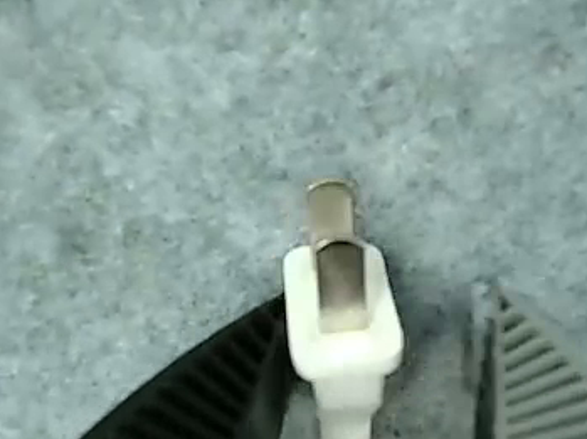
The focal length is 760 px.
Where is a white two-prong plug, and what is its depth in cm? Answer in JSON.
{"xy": [345, 332], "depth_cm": 10.5}
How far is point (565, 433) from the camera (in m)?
0.094
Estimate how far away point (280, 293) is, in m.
0.119
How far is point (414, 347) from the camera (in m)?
0.125
